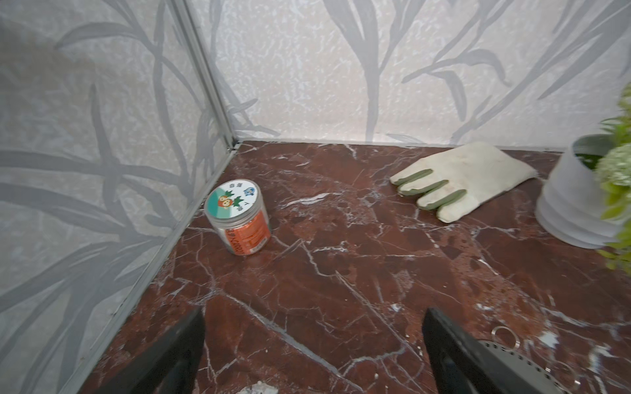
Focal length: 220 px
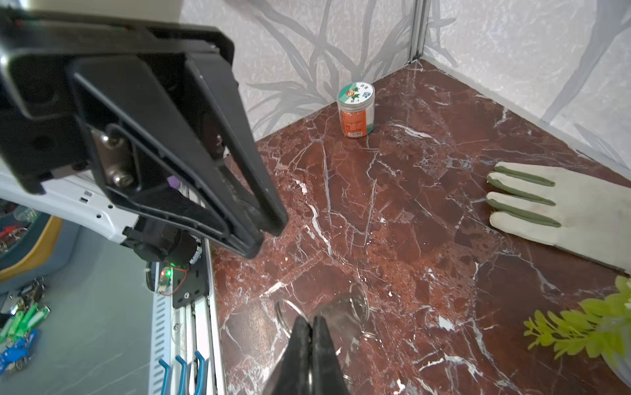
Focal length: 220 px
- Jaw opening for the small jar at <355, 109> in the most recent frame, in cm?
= 8.1
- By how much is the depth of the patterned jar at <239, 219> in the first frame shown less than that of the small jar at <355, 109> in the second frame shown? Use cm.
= 17.7
